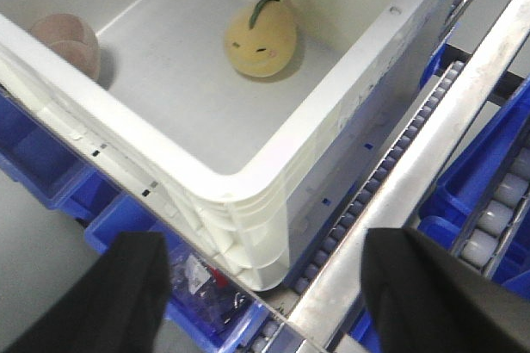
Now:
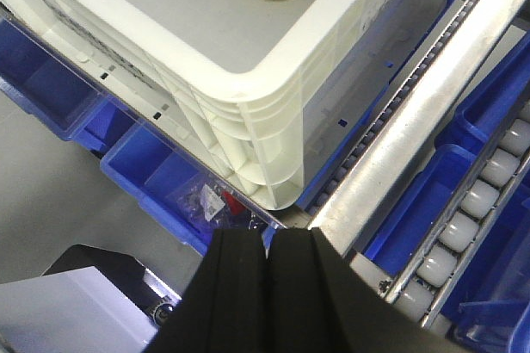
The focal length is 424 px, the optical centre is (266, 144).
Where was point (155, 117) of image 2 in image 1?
[143, 194]
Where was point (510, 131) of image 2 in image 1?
[486, 212]
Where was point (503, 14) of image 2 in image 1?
[472, 102]
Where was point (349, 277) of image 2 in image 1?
on the gripper
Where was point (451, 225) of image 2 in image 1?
hidden
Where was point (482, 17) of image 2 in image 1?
[453, 105]
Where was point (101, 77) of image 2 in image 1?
[93, 155]
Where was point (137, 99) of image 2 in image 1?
[126, 177]
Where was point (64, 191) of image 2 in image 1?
[44, 260]
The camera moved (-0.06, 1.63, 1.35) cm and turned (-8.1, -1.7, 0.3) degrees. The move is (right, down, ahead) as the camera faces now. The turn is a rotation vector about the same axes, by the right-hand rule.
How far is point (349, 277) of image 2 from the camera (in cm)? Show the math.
Match in image 1: it moves with the camera, so can't triangulate
Estimated depth ≈ 8.8 cm
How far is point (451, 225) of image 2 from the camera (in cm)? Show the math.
Match in image 1: hidden, so can't triangulate
Estimated depth ≈ 36.6 cm
